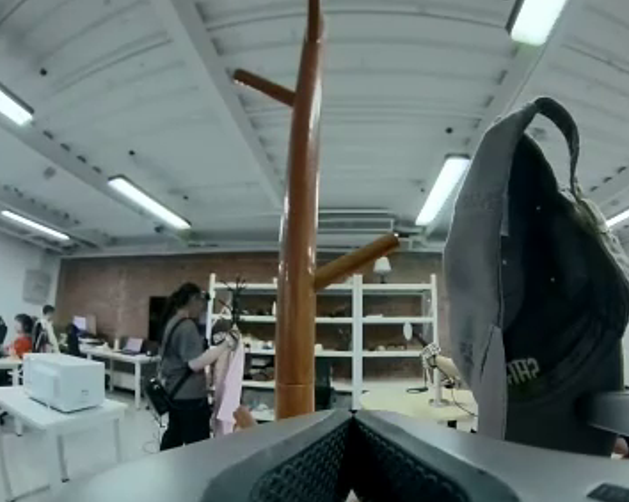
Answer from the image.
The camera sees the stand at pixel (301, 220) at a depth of 0.23 m.
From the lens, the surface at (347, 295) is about 3.40 m away.
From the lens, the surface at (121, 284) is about 4.10 m away.
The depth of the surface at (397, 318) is 3.12 m.
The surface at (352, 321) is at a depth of 3.07 m.
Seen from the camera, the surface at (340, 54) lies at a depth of 1.48 m.
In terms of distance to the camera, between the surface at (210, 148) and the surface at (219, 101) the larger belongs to the surface at (210, 148).
